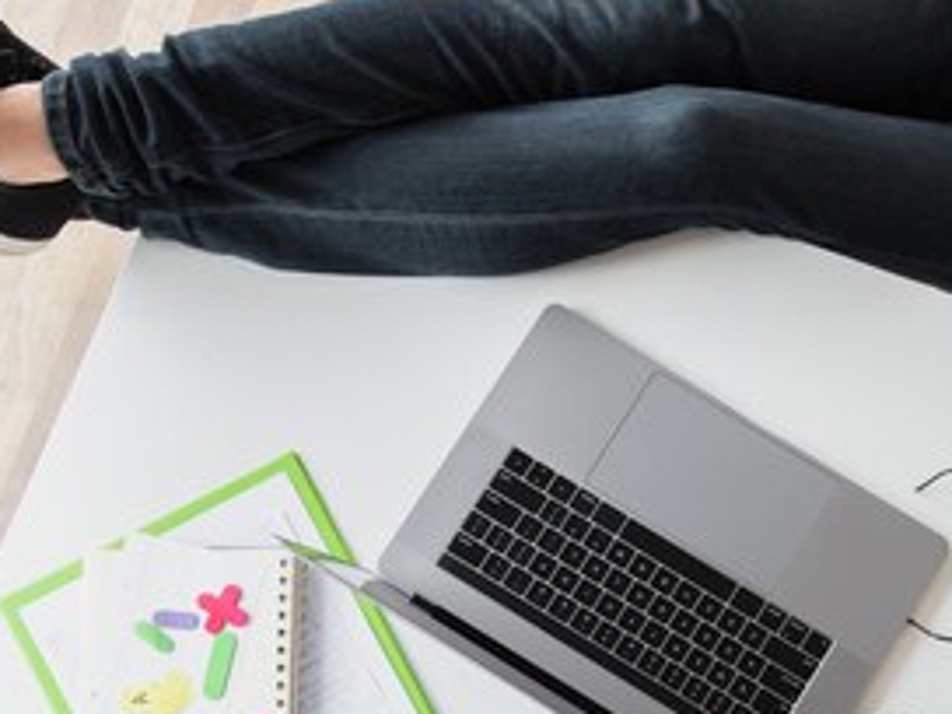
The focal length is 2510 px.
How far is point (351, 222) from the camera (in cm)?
190.5
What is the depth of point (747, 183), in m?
1.885
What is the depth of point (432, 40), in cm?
197.4
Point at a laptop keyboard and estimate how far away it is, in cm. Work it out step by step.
Pixel: (635, 603)
Edges: (477, 505), (799, 698)
Span in the image = √((799 - 477)² + (698 - 505)²) = 375 px
Actual span ≈ 27.9 cm
Distance from the camera = focal length · actual span / span in the image = 2510 · 27.9 / 375 = 186.7 cm
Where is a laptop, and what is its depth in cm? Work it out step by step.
Pixel: (659, 572)
Edges: (456, 446), (862, 691)
Span in the image = √((862 - 456)² + (691 - 446)²) = 474 px
Actual span ≈ 35.3 cm
Distance from the camera = focal length · actual span / span in the image = 2510 · 35.3 / 474 = 186.9 cm
